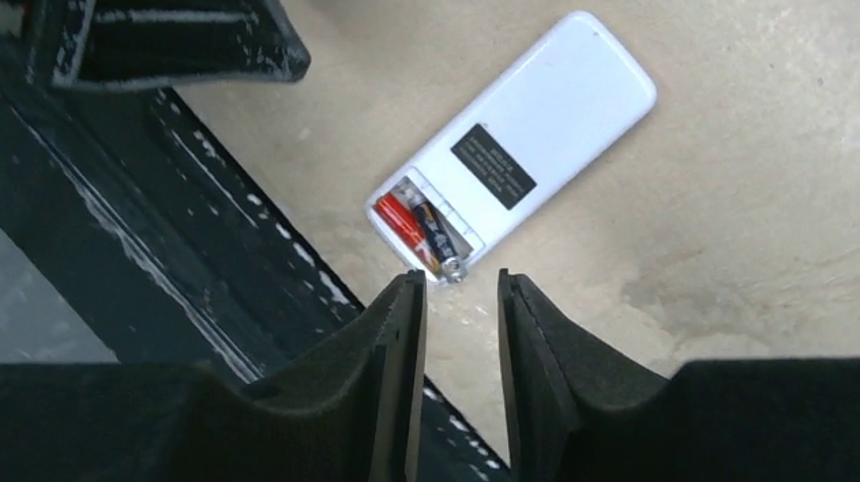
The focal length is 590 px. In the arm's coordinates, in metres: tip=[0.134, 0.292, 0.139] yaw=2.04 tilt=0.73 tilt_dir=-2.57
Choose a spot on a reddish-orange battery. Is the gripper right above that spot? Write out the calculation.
Reddish-orange battery: at (393, 211)
Going straight down, the gripper lands at: (487, 210)
Offset right in the image ≈ -0.042 m
Offset up in the image ≈ -0.002 m
Image right, in the arm's axes = (cos(yaw), sin(yaw)) = (cos(2.04), sin(2.04)) = (-0.452, 0.892)
Image up, in the arm's axes = (-sin(yaw), cos(yaw)) = (-0.892, -0.452)
Move = offset right × image right + offset up × image up = -0.042 × (-0.452, 0.892) + (-0.002) × (-0.892, -0.452) = (0.021, -0.037) m
New position = tip + move = (0.134, 0.292) + (0.021, -0.037) = (0.155, 0.255) m
Distance to move = √(0.021² + (-0.037)²) = 0.043 m
Lined up (within 0.02 m)? 0.043 ≥ 0.02, so no
